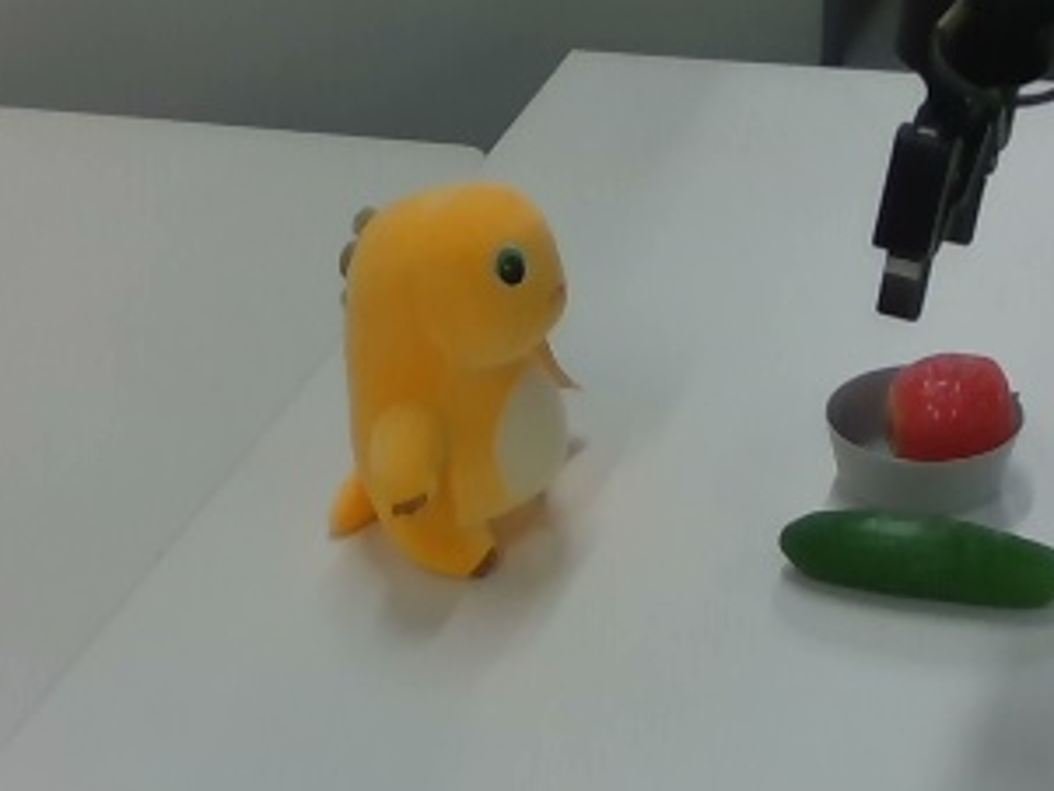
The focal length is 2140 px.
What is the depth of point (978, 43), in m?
0.973
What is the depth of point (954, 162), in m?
1.014
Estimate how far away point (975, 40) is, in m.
0.973
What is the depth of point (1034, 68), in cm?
98.8
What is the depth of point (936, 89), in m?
0.993
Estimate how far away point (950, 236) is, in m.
1.118
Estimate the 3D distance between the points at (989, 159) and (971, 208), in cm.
3.5
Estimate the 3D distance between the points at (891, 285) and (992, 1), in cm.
14.1
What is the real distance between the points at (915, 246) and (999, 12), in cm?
11.0
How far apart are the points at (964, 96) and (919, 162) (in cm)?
4.0
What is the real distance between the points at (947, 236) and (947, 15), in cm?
16.7
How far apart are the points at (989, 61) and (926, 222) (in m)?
0.077
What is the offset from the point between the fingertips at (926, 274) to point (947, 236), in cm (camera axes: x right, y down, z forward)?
1.8, -2.5, 3.1
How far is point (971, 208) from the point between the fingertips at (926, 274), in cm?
4.9
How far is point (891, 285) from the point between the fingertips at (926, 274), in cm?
6.0
